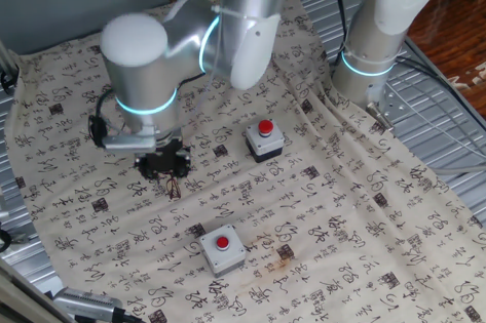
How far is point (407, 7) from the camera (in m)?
0.91
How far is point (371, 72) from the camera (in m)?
1.07
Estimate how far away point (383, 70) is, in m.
1.07
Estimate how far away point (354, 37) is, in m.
1.02
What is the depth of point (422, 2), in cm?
91.1
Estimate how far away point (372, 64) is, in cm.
104.7
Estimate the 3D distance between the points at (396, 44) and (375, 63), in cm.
5.8
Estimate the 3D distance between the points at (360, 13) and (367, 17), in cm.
2.9
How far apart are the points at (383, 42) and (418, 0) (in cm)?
11.1
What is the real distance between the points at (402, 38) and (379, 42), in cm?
5.4
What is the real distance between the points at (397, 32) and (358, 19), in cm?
8.5
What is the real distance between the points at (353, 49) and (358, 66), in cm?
4.1
